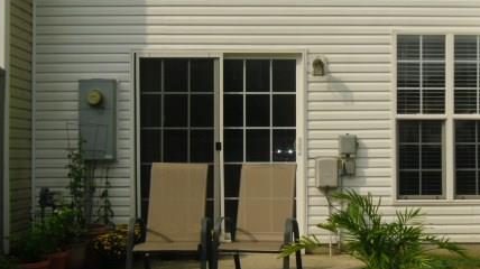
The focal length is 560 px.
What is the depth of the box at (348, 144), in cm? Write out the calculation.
Endpoints: (348, 133), (348, 156)
Actual size ≈ 23.9 cm
Size in the image = 156 - 133 = 23 px
Depth = focal length * actual size / size in the image = 560 * 23.9 / 23 = 581.9 cm
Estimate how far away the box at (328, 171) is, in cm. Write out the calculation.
Endpoints: (327, 157), (327, 189)
Actual size ≈ 34.5 cm
Size in the image = 189 - 157 = 32 px
Depth = focal length * actual size / size in the image = 560 * 34.5 / 32 = 603.8 cm
